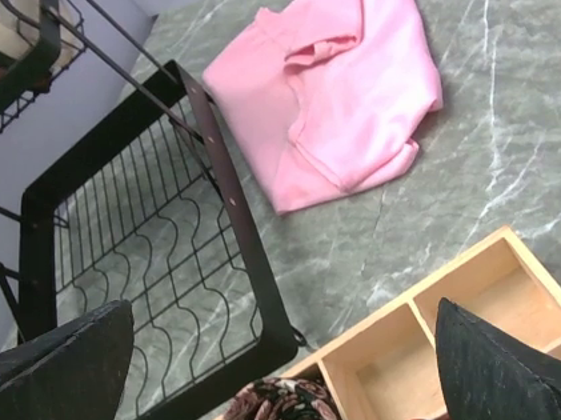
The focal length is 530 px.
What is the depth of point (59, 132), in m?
0.753
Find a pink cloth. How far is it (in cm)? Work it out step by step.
Pixel: (323, 90)
Edges: (235, 135), (424, 33)
Span in the image = sqrt((424 - 235)^2 + (135 - 33)^2) = 215 px
True span ≈ 22.4 cm
Distance = focal length * true span / span in the image = 530 * 22.4 / 215 = 55.2 cm
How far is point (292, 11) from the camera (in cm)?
63.0
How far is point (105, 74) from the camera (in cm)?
84.1
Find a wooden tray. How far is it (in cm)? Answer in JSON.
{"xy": [379, 367], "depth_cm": 39.4}
